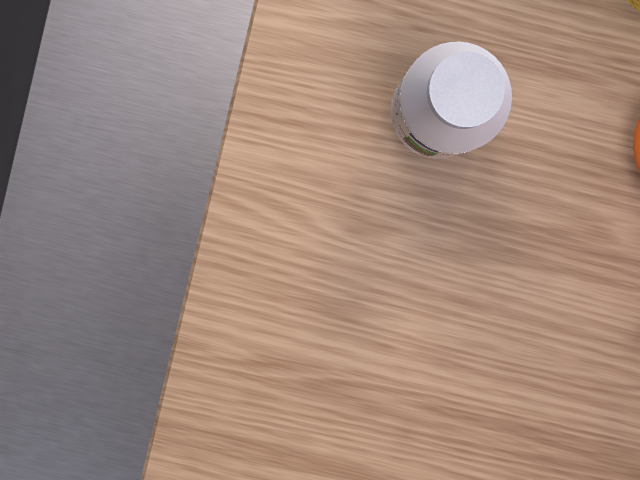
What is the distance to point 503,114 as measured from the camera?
0.518 m

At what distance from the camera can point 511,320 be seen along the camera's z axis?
610mm

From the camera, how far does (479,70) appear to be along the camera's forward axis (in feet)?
1.600

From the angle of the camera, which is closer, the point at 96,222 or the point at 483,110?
the point at 483,110

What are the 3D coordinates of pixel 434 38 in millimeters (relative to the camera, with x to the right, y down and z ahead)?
(57, -100, 606)

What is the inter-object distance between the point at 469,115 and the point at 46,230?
0.795 m

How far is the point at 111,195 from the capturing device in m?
1.210

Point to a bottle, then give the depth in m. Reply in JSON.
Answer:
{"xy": [451, 101], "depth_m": 0.488}

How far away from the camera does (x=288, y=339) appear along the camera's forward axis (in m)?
0.611

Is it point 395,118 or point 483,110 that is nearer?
point 483,110

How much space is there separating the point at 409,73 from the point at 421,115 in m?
0.021

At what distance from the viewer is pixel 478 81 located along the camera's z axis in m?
0.488

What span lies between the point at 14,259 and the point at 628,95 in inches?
30.01

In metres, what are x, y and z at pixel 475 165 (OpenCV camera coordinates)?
(0.077, -0.037, 0.608)

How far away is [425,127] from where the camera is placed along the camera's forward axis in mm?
516

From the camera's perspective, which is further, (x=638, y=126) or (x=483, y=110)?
(x=638, y=126)

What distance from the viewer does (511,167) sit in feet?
1.994

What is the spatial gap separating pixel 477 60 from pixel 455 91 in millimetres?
15
